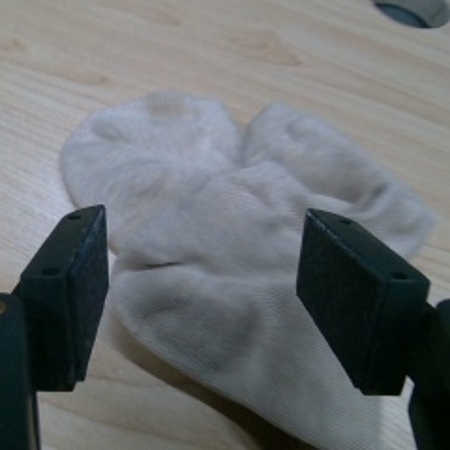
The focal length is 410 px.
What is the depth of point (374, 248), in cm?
8.1
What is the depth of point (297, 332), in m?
0.118
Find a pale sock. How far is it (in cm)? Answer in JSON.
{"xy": [222, 201], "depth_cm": 12.6}
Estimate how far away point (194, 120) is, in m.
0.184
